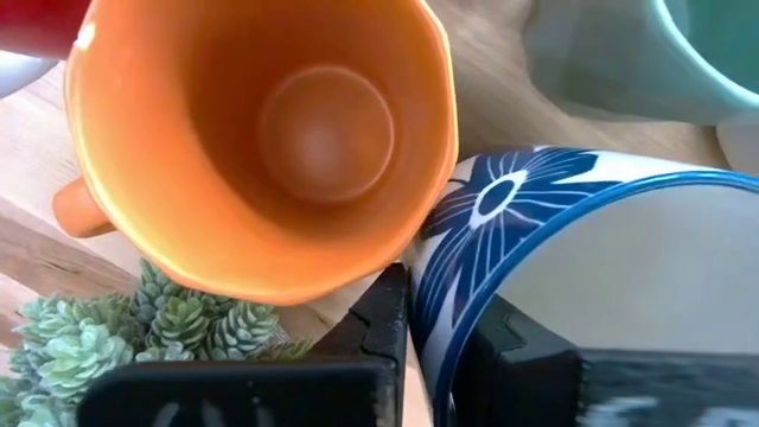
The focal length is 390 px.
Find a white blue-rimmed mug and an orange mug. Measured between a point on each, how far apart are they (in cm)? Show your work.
White blue-rimmed mug: pixel (560, 217), depth ≈ 6.6 cm
Orange mug: pixel (262, 110), depth ≈ 16.7 cm
Gap in the image plane ≈ 9.5 cm
Depth gap = 16.7 − 6.6 = 10.1 cm
Total distance = √(gap in the image plane² + depth gap²) = √(9.5² + 10.1²) = 13.9 cm
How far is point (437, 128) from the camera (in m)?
0.09
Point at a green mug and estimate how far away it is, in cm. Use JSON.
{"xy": [689, 82], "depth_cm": 8.8}
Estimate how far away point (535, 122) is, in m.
0.18
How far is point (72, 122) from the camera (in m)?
0.09
